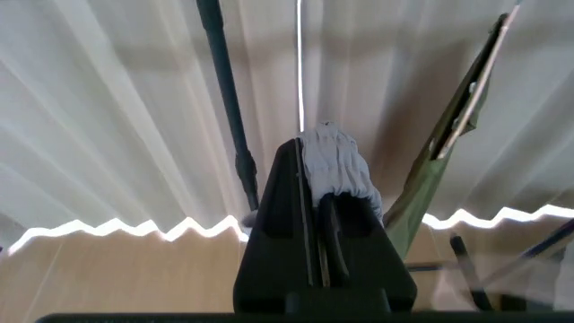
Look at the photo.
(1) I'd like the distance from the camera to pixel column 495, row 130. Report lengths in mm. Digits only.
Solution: 766
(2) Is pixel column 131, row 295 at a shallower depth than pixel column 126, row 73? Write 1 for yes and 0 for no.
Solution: 0
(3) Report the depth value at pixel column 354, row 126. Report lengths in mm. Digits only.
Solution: 762
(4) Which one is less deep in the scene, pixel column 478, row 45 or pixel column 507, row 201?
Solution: pixel column 478, row 45
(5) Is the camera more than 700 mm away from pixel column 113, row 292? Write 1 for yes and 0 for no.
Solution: 1
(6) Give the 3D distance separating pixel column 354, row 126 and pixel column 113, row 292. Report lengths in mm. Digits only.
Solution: 1164
